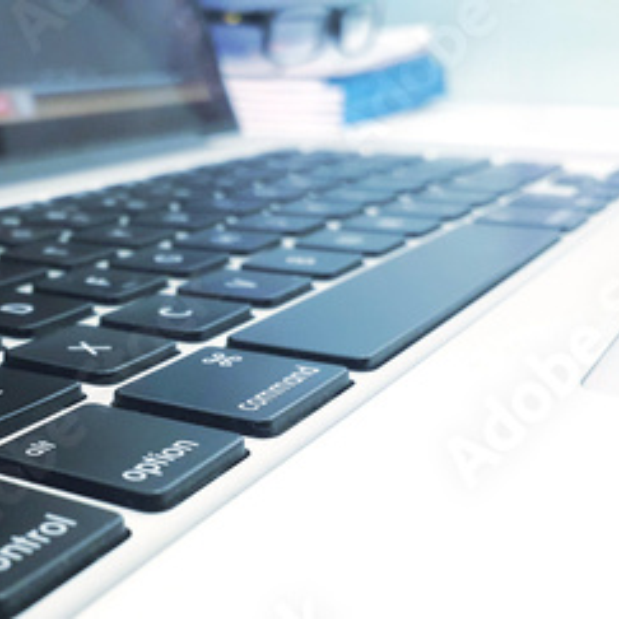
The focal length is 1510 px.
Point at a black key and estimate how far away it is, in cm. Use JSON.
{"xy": [396, 299], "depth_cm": 25.3}
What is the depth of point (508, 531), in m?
0.184
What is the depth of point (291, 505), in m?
0.181
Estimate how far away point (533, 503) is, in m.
0.191
